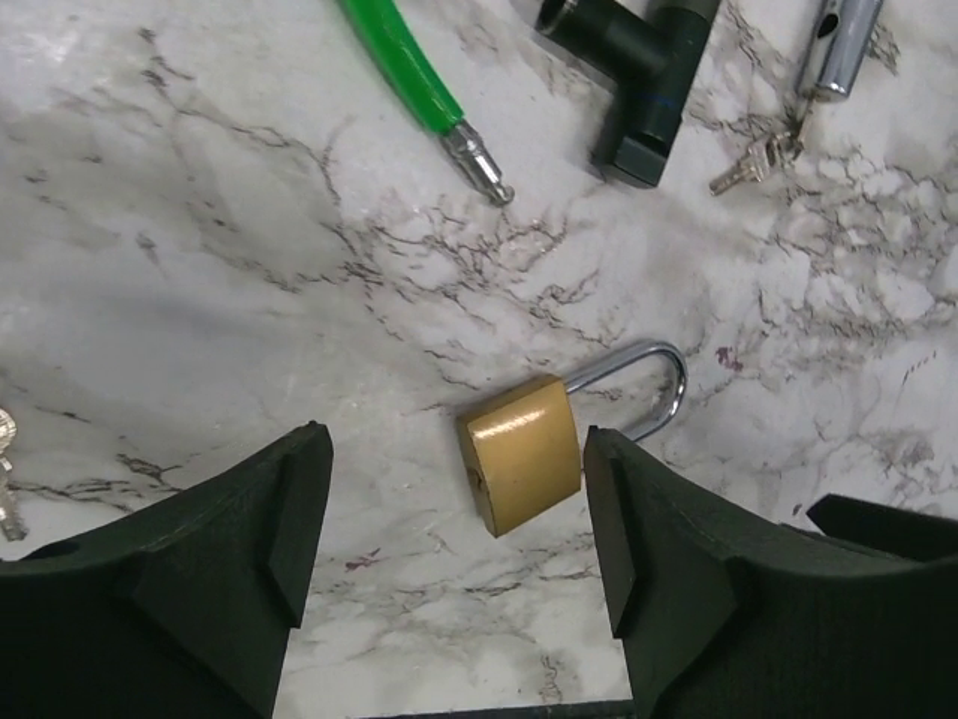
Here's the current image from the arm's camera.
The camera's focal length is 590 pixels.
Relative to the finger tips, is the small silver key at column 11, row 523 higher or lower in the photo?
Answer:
lower
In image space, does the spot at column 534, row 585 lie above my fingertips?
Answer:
no
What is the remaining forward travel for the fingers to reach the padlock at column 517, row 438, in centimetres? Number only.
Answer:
4.4
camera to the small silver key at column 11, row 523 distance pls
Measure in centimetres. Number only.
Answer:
17.0
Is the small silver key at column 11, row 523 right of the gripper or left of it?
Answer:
left
